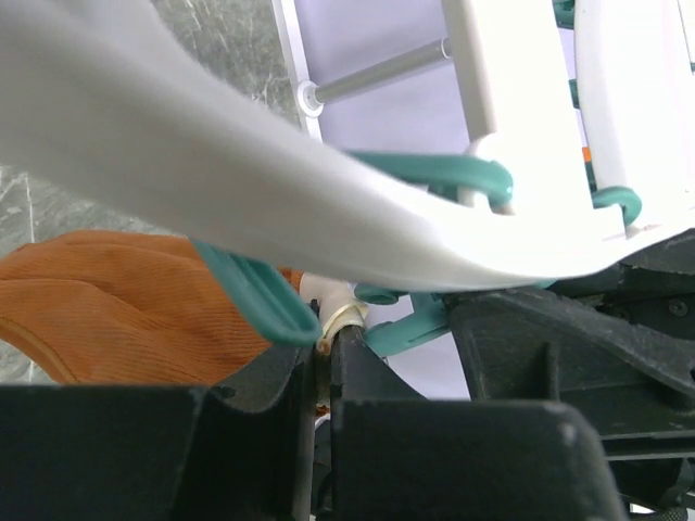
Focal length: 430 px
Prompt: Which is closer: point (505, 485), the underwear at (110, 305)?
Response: Point (505, 485).

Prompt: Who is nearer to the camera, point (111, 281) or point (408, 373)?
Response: Point (111, 281).

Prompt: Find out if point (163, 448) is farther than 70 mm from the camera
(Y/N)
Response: N.

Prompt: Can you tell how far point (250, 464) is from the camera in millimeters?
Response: 50 mm.

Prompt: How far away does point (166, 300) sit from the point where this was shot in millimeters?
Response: 200 mm.

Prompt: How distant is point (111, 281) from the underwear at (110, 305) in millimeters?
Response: 15 mm.

